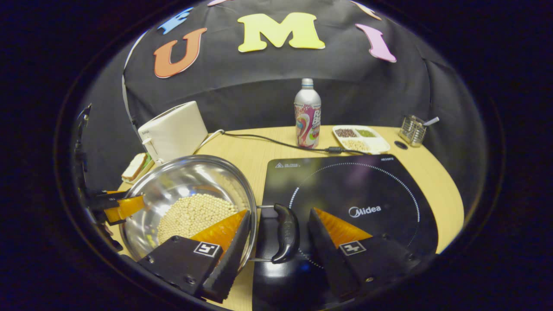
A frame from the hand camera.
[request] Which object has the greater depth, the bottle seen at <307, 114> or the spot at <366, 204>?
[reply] bottle seen at <307, 114>
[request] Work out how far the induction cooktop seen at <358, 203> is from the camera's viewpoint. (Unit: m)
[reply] 0.156
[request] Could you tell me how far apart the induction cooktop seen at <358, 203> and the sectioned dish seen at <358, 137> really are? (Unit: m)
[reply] 0.280
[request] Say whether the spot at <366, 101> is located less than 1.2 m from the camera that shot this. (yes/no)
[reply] yes
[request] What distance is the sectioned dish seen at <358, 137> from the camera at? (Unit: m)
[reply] 0.359
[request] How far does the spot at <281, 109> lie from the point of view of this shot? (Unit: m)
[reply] 0.533
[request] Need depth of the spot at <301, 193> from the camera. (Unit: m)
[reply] 0.186
